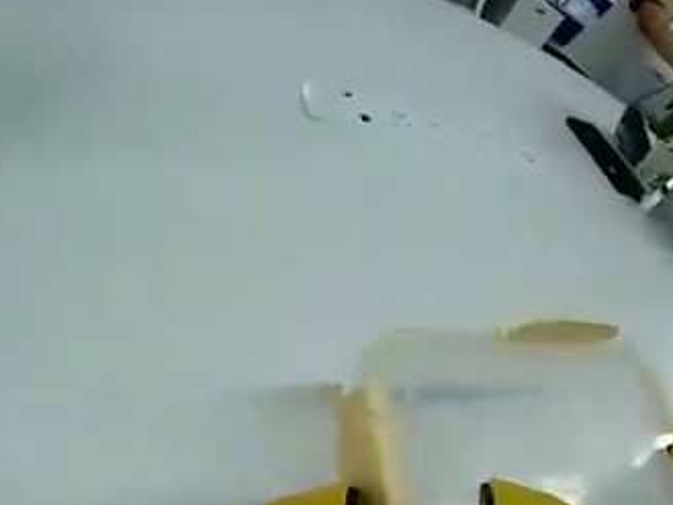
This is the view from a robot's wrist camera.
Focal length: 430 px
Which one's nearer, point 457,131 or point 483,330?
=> Depth-wise, of point 457,131 and point 483,330, the nearer is point 483,330.
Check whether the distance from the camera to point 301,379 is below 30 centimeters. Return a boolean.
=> True
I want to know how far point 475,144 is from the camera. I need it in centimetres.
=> Point 475,144 has a depth from the camera of 41.0 centimeters.
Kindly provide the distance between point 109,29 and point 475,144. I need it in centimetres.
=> In the real scene, point 109,29 and point 475,144 are separated by 37.4 centimeters, point to point.
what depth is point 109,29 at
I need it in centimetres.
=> The camera sees point 109,29 at a depth of 31.6 centimeters.
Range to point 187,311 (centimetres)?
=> In this image, the depth of point 187,311 is roughly 19.8 centimeters.
